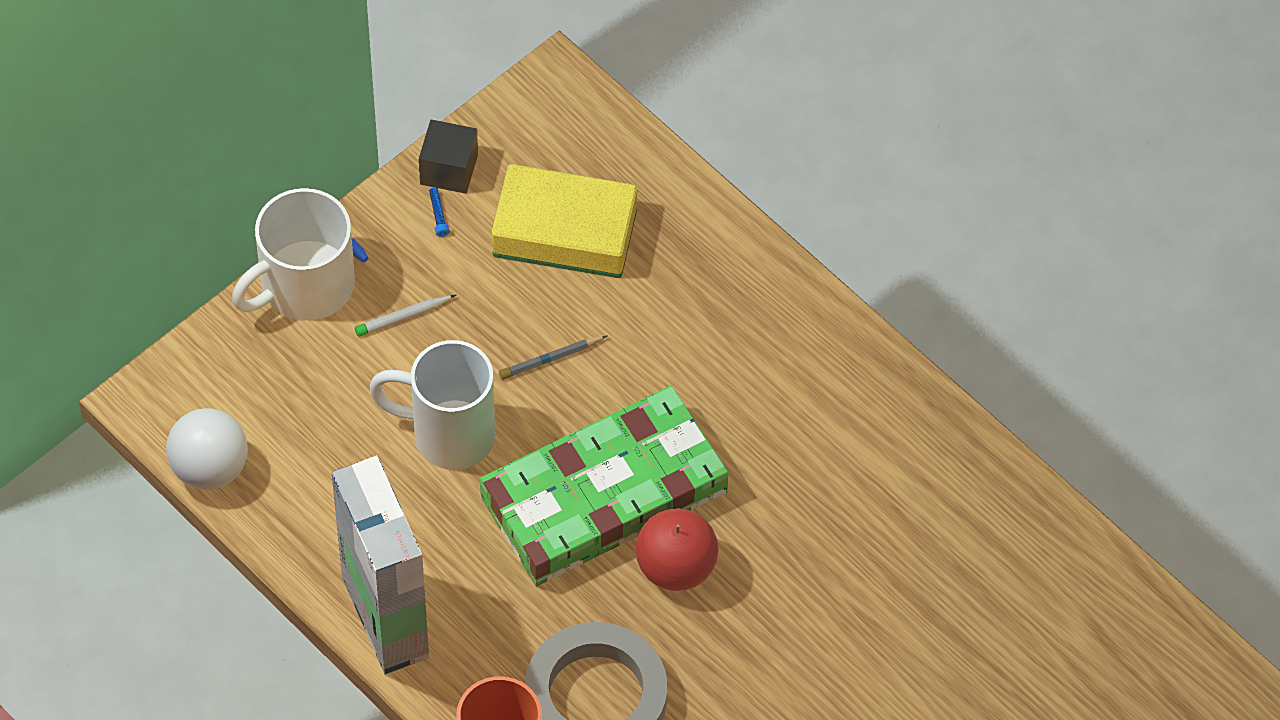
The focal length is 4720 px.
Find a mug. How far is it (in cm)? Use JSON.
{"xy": [301, 257], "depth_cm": 399.7}
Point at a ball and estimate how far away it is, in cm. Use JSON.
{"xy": [206, 449], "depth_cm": 383.5}
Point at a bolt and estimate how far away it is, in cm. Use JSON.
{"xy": [438, 213], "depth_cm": 401.3}
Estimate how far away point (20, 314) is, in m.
4.371
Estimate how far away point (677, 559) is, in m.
3.796
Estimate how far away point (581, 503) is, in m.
3.843
